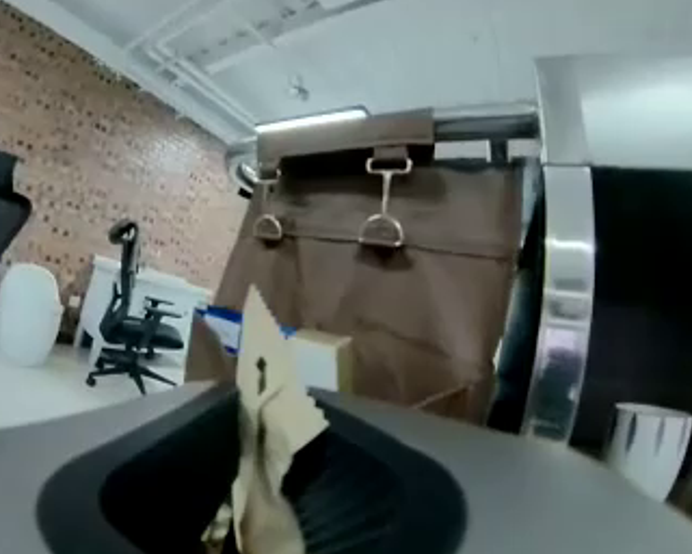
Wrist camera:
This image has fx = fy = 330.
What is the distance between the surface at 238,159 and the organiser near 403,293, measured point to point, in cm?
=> 21.7 cm
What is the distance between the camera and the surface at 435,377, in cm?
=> 20.9 cm
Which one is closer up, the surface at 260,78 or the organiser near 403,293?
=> the organiser near 403,293
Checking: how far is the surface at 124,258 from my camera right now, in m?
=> 1.726 m
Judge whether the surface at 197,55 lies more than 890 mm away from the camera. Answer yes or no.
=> yes
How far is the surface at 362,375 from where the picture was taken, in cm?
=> 22.5 cm
